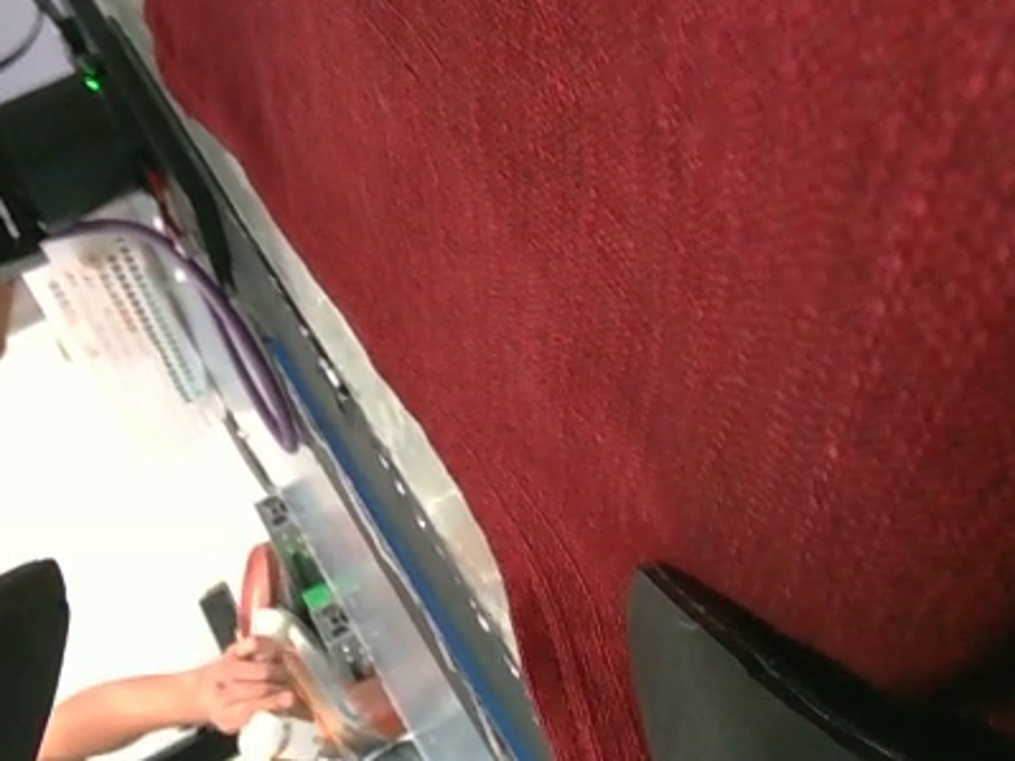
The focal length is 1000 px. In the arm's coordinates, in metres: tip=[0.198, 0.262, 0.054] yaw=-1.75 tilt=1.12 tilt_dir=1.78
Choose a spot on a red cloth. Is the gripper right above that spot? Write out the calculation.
Red cloth: pixel (728, 192)
Going straight down, the gripper lands at: (565, 476)
Offset right in the image: about -0.001 m
Offset up in the image: about 0.071 m
Image right, in the arm's axes = (cos(yaw), sin(yaw)) = (cos(-1.75), sin(-1.75)) = (-0.178, -0.984)
Image up, in the arm's axes = (-sin(yaw), cos(yaw)) = (0.984, -0.178)
Move = offset right * image right + offset up * image up = -0.001 * (-0.178, -0.984) + 0.071 * (0.984, -0.178) = (0.070, -0.012) m
New position = tip + move = (0.198, 0.262) + (0.070, -0.012) = (0.268, 0.250) m
Length of the move = sqrt(0.070^2 + (-0.012)^2) = 0.071 m
Lined up (within 0.02 m)? 0.071 >= 0.02, so no
